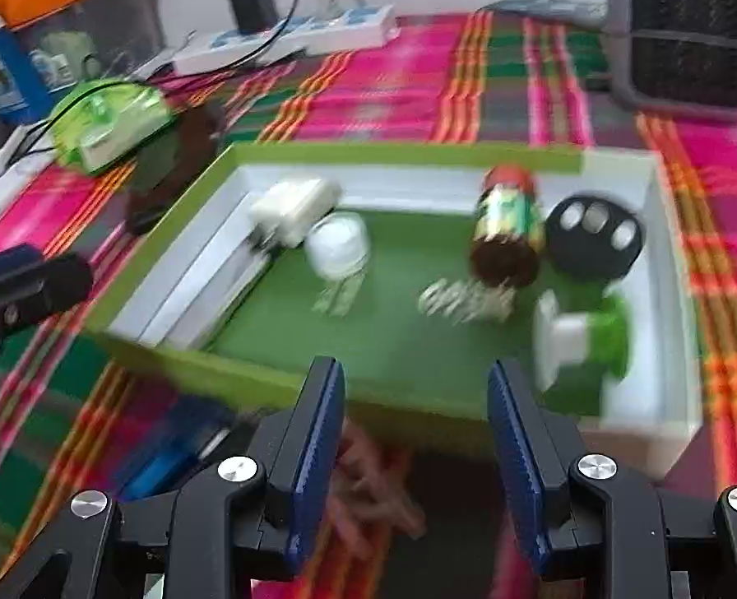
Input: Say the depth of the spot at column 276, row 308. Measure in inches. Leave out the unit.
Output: 9.3
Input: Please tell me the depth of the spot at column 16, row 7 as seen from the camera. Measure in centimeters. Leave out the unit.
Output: 44.6
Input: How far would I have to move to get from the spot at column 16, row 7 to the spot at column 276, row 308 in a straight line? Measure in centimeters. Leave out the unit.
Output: 58.4
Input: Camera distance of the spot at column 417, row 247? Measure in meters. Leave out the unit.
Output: 0.244
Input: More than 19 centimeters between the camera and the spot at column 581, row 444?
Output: No.
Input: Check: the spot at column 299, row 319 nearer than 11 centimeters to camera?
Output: No.
